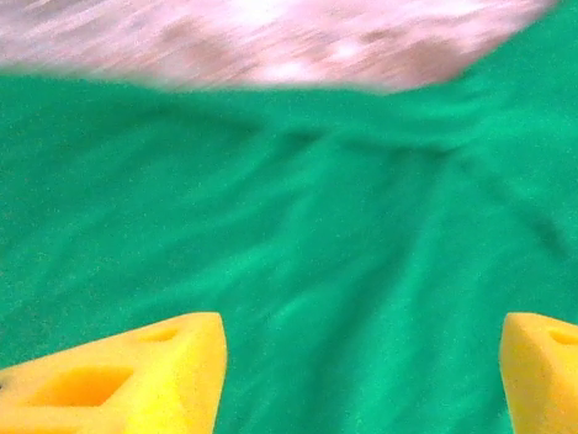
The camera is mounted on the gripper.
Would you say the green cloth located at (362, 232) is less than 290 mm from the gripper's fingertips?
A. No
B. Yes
B
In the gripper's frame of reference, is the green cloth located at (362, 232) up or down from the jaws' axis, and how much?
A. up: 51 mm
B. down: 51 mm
B
